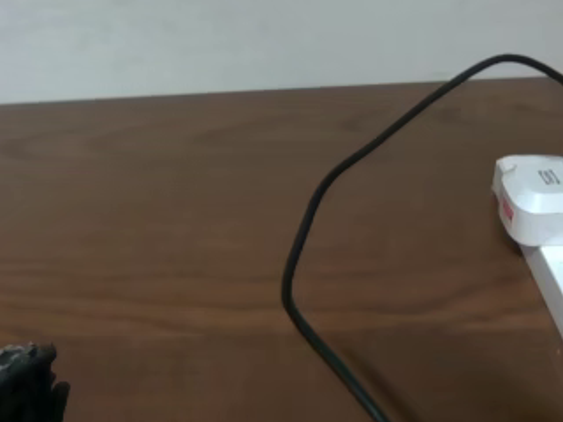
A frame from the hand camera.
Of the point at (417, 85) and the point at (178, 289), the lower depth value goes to the point at (178, 289).
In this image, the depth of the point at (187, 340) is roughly 33.2 cm.
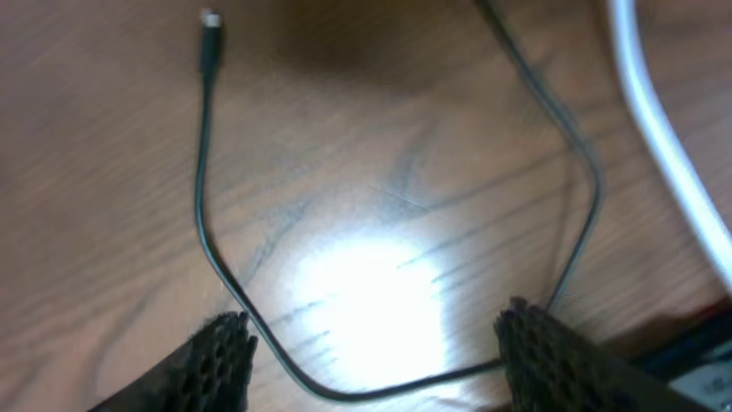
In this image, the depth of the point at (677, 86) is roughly 20.6 cm.
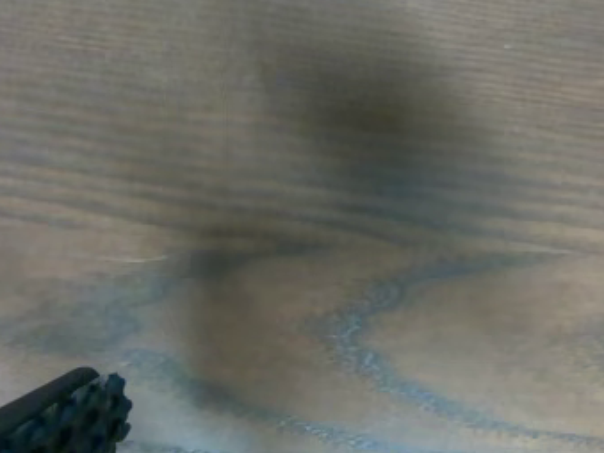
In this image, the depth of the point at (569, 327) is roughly 22.9 cm.
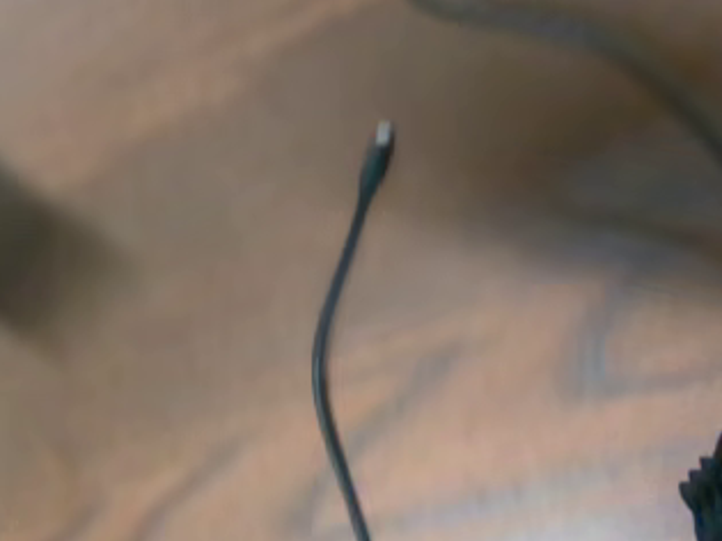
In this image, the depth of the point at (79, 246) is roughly 41.1 cm.
